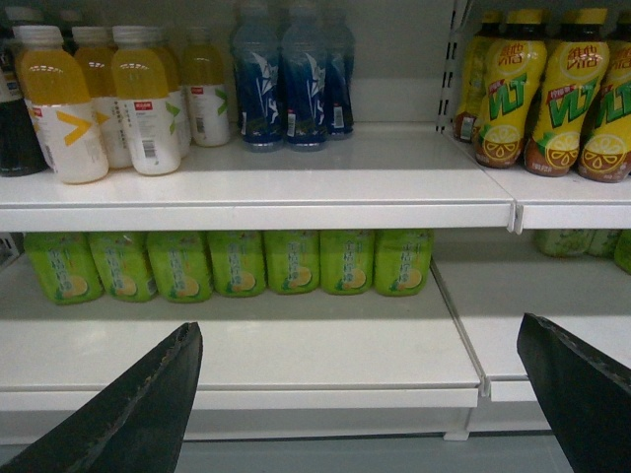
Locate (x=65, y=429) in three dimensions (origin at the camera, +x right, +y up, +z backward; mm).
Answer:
(-43, -31, -65)

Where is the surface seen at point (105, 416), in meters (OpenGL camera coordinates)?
(-0.037, -0.030, -0.067)

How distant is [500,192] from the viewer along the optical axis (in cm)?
50.3

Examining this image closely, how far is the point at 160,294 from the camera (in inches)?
28.64

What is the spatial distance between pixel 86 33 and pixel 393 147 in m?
0.469

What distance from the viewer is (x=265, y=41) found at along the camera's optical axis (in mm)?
585

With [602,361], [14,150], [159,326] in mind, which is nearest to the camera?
[602,361]

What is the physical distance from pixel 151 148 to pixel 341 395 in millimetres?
433

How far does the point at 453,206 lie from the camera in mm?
475

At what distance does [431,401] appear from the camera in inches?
22.52

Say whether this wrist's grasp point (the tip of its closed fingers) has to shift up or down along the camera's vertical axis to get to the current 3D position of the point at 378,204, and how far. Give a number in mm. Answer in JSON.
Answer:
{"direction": "up", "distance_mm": 70}

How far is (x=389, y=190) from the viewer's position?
508 mm

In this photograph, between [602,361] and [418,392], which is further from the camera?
[418,392]

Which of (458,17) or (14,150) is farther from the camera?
(458,17)

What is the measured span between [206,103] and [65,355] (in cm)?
45.5

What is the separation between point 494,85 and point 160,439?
23.26 inches

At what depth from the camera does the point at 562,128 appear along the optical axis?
51.8 centimetres

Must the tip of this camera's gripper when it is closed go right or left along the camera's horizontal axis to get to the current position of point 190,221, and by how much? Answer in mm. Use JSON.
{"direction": "left", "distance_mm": 167}

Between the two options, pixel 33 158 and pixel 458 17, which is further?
pixel 458 17

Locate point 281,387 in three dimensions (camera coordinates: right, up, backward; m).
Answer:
(-0.059, -0.209, -0.569)

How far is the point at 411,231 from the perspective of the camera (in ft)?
2.153

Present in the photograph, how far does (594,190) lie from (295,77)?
0.444m

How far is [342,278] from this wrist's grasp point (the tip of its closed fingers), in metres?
0.606

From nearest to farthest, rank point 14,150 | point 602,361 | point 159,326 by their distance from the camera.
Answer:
point 602,361, point 14,150, point 159,326

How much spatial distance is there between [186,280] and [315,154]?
31.1cm

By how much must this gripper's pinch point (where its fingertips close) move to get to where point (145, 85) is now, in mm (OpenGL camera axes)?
(-231, 222, -392)

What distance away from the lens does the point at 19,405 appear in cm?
56.4
